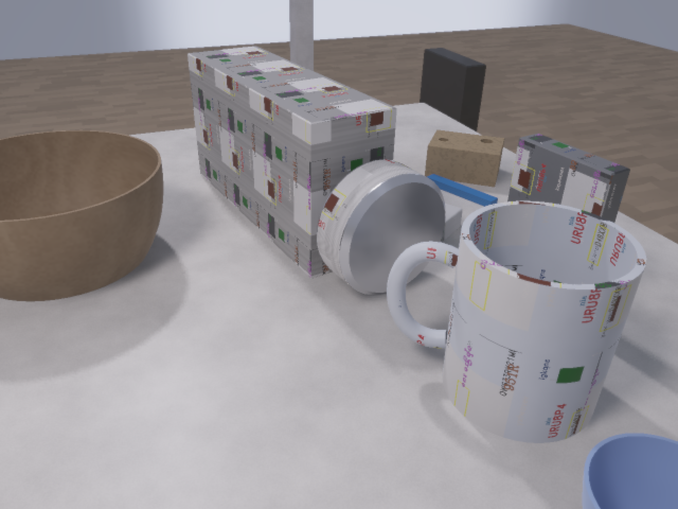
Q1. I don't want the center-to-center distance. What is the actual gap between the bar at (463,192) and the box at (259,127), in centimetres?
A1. 11 cm

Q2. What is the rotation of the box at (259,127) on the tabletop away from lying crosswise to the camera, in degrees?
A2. 58°

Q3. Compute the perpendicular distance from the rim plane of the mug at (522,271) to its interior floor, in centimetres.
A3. 9 cm

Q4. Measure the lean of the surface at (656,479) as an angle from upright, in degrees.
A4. 13°

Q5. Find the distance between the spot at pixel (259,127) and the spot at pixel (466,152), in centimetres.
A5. 21 cm

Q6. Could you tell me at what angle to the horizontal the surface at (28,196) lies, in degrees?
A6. 70°

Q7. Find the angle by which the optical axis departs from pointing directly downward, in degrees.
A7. 59°

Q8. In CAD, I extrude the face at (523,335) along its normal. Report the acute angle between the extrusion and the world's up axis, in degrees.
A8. 89°

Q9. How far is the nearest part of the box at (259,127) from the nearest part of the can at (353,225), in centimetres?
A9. 1 cm

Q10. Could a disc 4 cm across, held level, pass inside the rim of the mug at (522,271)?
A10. Yes

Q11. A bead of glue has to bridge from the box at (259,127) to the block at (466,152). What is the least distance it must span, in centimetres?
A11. 12 cm

